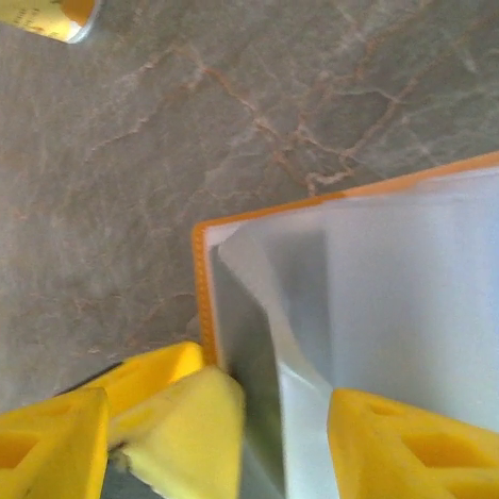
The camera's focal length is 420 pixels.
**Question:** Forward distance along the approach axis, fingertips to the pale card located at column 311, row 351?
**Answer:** 0.021 meters

